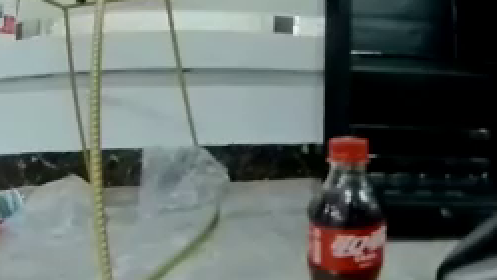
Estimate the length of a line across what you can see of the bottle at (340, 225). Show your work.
True span ≈ 5.3 cm
Edges: (309, 225), (383, 227)
Span in pixels = √((383 − 309)² + (227 − 225)²) = 74 px
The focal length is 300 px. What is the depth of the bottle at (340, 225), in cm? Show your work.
Distance = focal length × true span ÷ span in pixels = 300 × 5.3 ÷ 74 = 21.5 cm
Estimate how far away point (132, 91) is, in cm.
69.2
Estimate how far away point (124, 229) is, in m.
0.45
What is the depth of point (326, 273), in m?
0.21
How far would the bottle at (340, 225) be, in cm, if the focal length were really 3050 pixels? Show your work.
Distance = focal length × true span ÷ span in pixels = 3050 × 5.3 ÷ 74 = 218.4 cm
